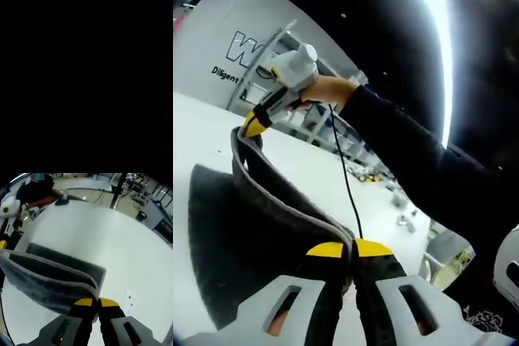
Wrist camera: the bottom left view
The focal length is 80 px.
(1) Depth of the white table near (132, 255) from the viewer?
Options: 29 centimeters | 13 centimeters
Solution: 29 centimeters
(2) Find the real distance, not the image one, between the spot at (135, 207) and the white table near (132, 255).
Options: 143 centimeters | 286 centimeters
Solution: 286 centimeters
(3) Of the spot at (135, 207) and the spot at (88, 260), which is a longer way from the camera?
Options: the spot at (88, 260) | the spot at (135, 207)
Solution: the spot at (135, 207)
(4) Estimate the true distance between the spot at (88, 260) and the spot at (48, 214).
Options: 36 centimeters | 70 centimeters
Solution: 36 centimeters
(5) Give an estimate of the distance between the spot at (143, 253) and the spot at (109, 252).
Options: 28 centimeters | 19 centimeters
Solution: 19 centimeters
(6) closest to cam between the spot at (48, 214) and the spot at (143, 253)?
Options: the spot at (143, 253) | the spot at (48, 214)
Solution: the spot at (143, 253)
